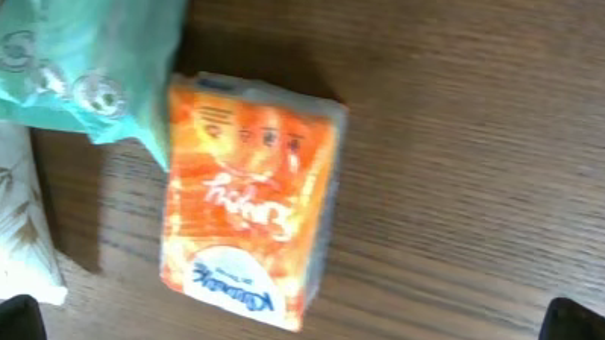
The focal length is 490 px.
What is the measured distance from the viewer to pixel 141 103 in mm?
132

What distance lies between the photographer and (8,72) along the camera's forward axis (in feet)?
0.457

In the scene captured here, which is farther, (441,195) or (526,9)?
(441,195)

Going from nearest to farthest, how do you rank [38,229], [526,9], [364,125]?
1. [526,9]
2. [364,125]
3. [38,229]

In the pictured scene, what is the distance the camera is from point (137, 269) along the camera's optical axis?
0.203m

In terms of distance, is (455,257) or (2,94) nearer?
(2,94)

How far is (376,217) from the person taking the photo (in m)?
0.166

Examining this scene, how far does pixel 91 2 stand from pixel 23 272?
12.2 cm

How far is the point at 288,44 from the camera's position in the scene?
0.151m

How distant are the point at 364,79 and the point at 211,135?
49mm

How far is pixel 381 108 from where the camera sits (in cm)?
15.2

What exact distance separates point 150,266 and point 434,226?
113 millimetres

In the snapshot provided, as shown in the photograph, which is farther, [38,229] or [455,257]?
[38,229]

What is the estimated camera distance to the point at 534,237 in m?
0.154

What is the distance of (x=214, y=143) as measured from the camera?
0.468 ft

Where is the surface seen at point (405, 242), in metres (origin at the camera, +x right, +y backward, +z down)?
(0.034, -0.166, 0.024)

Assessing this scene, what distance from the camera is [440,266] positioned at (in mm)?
166

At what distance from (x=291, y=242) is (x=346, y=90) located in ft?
0.162

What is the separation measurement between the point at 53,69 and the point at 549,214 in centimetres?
14.8

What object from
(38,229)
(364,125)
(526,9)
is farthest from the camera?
(38,229)

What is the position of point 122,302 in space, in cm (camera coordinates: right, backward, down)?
(-7.8, -21.2, 5.7)

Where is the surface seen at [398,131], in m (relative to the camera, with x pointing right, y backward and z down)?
(0.029, -0.153, -0.012)
